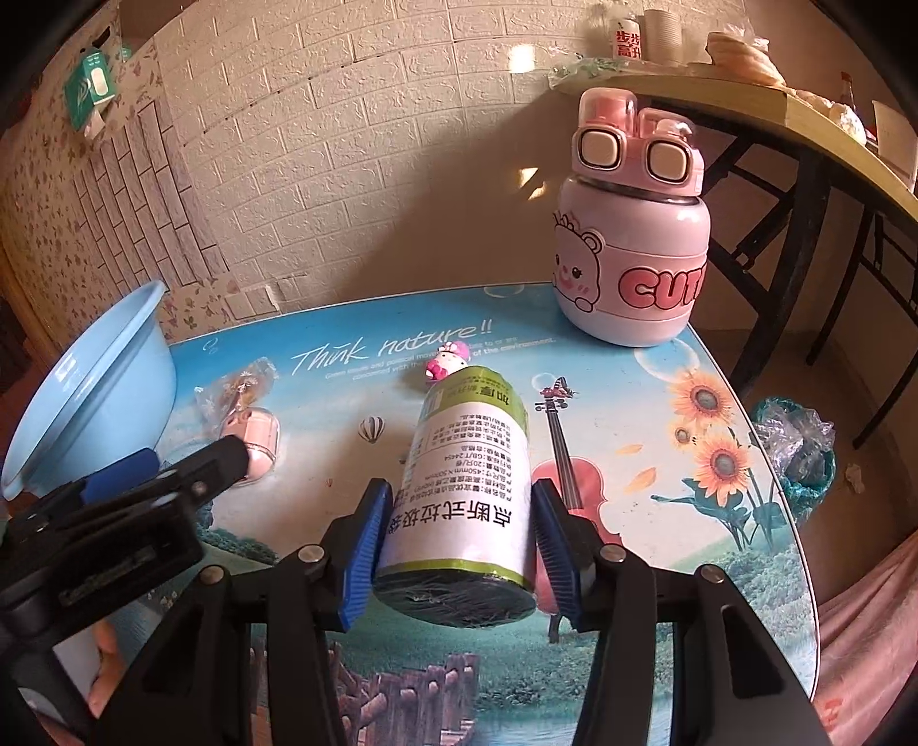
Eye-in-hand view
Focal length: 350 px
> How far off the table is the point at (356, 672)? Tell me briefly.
It's 0 centimeters up.
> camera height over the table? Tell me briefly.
The camera is at 15 centimeters.
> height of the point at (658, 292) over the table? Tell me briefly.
It's 5 centimeters up.
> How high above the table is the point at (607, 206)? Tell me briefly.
Its height is 9 centimeters.
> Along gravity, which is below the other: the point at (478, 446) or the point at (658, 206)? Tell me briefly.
It's the point at (478, 446).
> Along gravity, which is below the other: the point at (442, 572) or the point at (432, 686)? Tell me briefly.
The point at (432, 686) is lower.
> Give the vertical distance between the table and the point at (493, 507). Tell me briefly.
Its height is 6 centimeters.
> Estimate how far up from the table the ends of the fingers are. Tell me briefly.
The tips are 3 centimeters up.
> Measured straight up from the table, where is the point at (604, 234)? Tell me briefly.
Its height is 8 centimeters.
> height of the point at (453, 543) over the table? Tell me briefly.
Its height is 6 centimeters.
